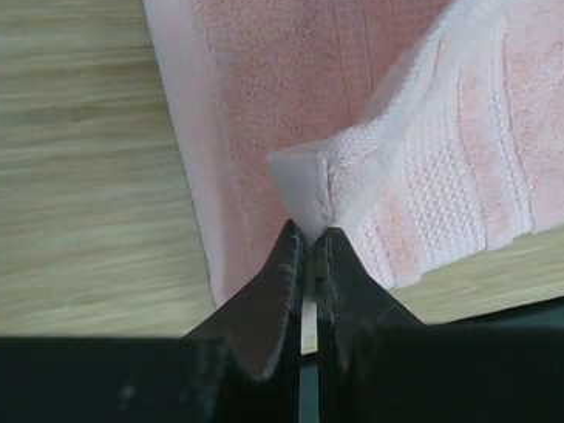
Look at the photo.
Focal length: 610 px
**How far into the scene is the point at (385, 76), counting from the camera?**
21.8 cm.

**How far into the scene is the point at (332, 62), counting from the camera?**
21.2 cm.

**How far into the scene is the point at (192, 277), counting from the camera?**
23.3 cm.

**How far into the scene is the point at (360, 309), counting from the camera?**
9.4 cm.

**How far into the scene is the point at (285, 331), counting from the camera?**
8.7 cm.

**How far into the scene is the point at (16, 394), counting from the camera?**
3.4 cm.

